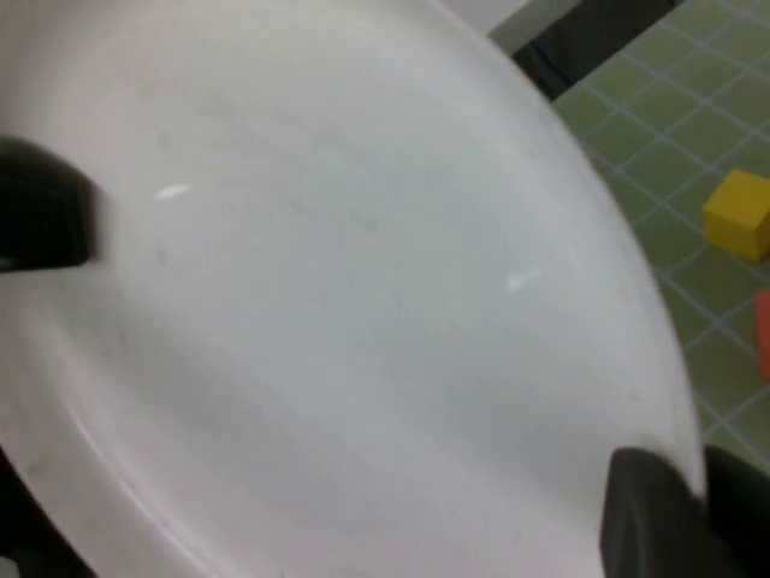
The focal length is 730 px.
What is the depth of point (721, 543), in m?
0.087
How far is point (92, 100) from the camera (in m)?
0.167
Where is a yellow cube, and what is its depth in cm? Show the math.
Position in the image: (740, 214)
Endpoints: (736, 170), (736, 254)
Size in pixels = 254 − 170 = 84 px
True size ≈ 5.1 cm
Depth = focal length × true size ÷ size in pixels = 730 × 5.1 ÷ 84 = 44.3 cm
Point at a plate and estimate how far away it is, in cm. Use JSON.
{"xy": [336, 301], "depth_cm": 15.4}
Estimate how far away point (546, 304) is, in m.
0.121
